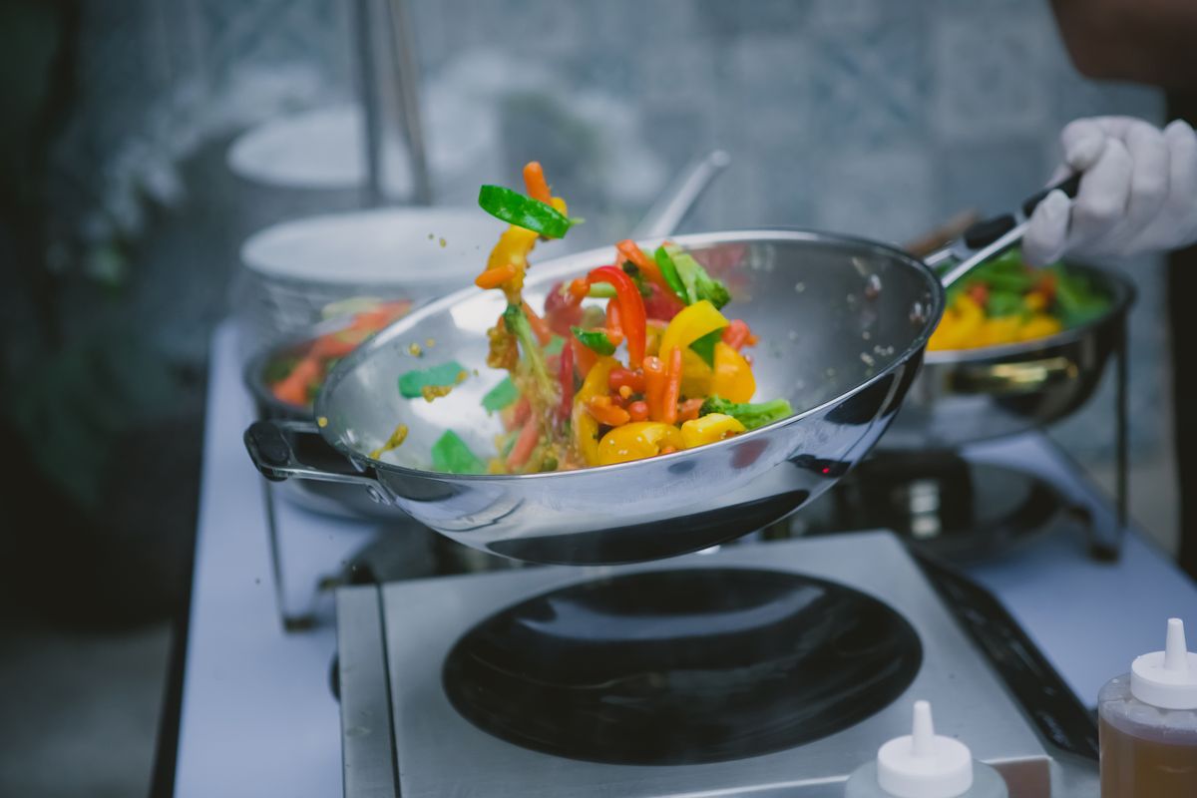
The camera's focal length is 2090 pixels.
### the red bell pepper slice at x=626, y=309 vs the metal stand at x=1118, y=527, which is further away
The metal stand.

